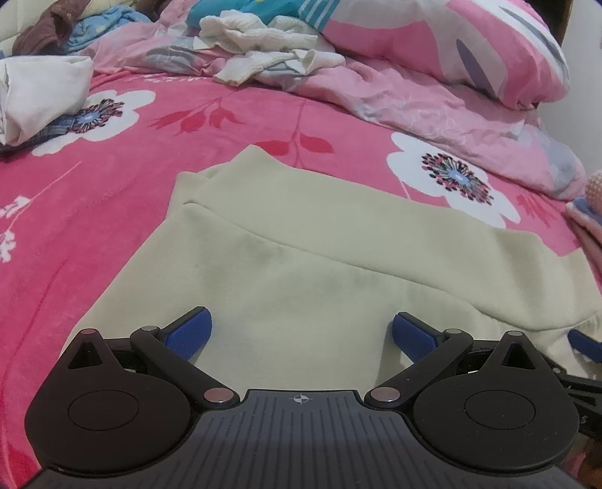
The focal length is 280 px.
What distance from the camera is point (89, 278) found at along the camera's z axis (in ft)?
0.500

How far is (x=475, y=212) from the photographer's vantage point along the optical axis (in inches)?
12.72

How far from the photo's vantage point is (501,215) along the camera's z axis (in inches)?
13.28

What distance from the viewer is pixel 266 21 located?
1.730 ft

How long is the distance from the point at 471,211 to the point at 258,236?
29.4 centimetres

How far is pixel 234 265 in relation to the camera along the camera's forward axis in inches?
6.19

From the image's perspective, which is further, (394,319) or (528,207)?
(528,207)

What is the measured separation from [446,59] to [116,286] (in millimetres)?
698

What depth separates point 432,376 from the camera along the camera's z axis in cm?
6.5

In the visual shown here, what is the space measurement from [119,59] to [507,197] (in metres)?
0.935

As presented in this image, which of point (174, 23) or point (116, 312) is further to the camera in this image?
point (174, 23)

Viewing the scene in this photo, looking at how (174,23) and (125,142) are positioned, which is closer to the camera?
(125,142)

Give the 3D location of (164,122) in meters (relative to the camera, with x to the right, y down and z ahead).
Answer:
(-0.195, -0.176, 0.335)

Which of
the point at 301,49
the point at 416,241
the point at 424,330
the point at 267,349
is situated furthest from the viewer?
the point at 301,49

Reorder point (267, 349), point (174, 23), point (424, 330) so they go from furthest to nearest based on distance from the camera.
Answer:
point (174, 23) > point (267, 349) > point (424, 330)

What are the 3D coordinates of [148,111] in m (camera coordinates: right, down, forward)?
(-0.241, -0.213, 0.356)

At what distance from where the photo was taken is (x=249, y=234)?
16.9 centimetres

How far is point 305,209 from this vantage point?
0.193 metres

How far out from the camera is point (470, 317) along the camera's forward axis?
0.462 feet

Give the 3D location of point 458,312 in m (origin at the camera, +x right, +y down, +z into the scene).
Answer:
(0.091, 0.038, 0.144)

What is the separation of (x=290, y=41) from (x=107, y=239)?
522 millimetres

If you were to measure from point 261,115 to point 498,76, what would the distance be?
1.764 ft

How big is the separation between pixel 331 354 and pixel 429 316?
0.061m
